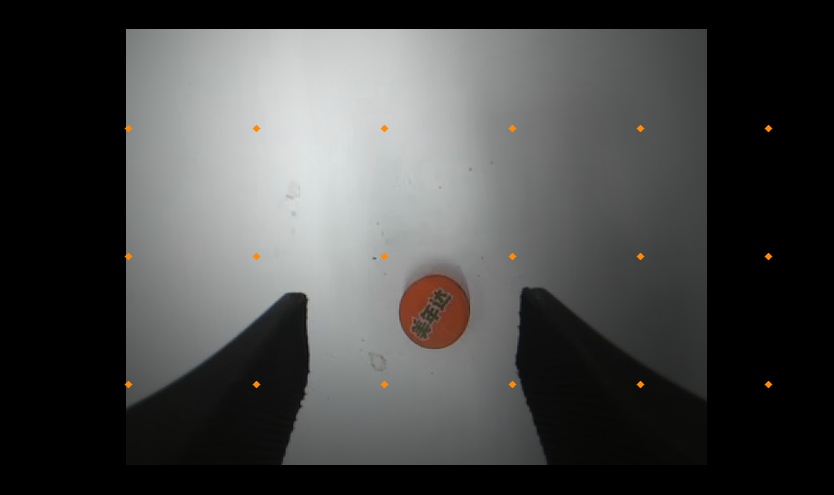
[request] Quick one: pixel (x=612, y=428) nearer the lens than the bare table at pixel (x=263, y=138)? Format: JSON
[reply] {"answer": true}
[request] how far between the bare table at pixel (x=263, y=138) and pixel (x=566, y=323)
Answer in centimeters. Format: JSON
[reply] {"answer_cm": 16.1}
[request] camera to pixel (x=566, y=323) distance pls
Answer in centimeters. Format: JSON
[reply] {"answer_cm": 9.7}
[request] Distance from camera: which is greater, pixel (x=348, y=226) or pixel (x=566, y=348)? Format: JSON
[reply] {"answer": "pixel (x=348, y=226)"}
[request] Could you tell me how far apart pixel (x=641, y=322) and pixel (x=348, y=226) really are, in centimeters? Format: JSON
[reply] {"answer_cm": 12.5}
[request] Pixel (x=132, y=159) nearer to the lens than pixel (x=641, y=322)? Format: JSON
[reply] {"answer": false}
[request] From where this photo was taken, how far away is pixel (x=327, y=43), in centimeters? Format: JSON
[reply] {"answer_cm": 19.8}
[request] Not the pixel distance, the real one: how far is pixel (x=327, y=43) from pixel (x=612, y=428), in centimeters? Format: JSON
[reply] {"answer_cm": 18.5}
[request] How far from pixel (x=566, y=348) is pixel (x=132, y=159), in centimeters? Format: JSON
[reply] {"answer_cm": 22.6}
